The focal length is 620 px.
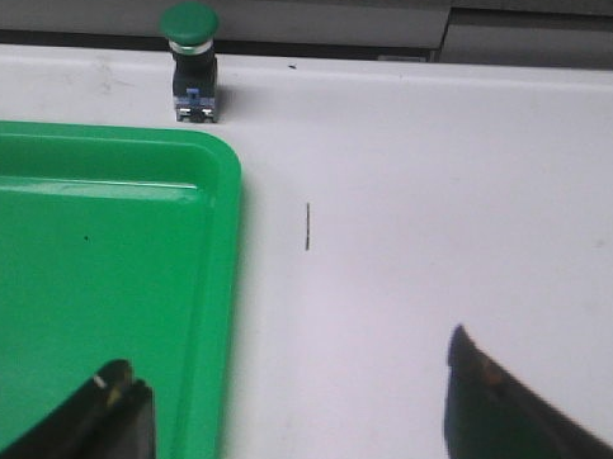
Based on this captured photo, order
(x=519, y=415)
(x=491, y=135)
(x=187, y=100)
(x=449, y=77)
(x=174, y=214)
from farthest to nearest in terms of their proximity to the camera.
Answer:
(x=449, y=77) → (x=491, y=135) → (x=187, y=100) → (x=174, y=214) → (x=519, y=415)

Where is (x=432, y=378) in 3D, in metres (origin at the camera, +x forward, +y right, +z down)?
(0.344, 0.068, 0.081)

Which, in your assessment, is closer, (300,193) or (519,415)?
(519,415)

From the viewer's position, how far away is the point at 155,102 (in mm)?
458

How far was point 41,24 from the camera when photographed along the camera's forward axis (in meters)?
0.481

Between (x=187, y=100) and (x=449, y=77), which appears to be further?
(x=449, y=77)

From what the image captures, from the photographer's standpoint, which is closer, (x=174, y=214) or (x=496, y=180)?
(x=174, y=214)

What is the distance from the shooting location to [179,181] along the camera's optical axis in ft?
1.336

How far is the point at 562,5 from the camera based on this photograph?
0.454 m

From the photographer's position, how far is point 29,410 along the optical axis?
316 millimetres

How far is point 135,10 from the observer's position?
468mm

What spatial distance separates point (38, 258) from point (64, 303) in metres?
0.037

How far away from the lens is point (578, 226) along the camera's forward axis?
414 mm

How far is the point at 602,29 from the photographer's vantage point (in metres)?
0.487

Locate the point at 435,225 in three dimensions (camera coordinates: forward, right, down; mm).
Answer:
(407, 83, -3)

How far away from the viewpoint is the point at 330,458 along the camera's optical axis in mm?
315

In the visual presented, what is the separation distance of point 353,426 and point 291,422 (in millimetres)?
32

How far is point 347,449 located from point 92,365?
0.141m

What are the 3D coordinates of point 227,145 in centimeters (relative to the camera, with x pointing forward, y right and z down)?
(39.5, -5.0, -5.4)

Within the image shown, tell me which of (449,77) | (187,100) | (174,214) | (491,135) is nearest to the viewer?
(174,214)

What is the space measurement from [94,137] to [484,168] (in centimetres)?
26.1

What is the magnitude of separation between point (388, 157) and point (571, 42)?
0.184 m

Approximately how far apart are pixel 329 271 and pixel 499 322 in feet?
0.336
